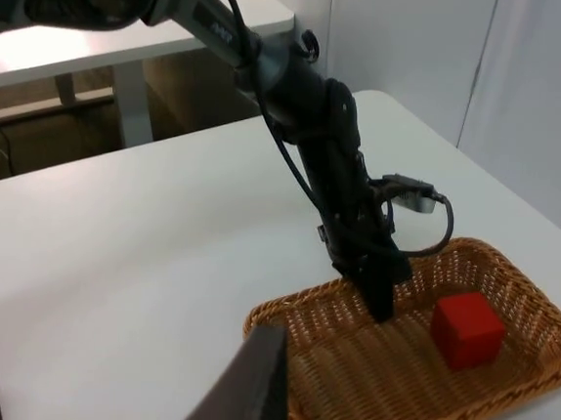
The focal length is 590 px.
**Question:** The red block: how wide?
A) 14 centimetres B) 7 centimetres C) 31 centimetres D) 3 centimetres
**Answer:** B

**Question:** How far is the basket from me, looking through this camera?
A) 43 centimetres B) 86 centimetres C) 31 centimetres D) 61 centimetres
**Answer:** D

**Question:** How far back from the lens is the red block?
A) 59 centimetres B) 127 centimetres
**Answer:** A

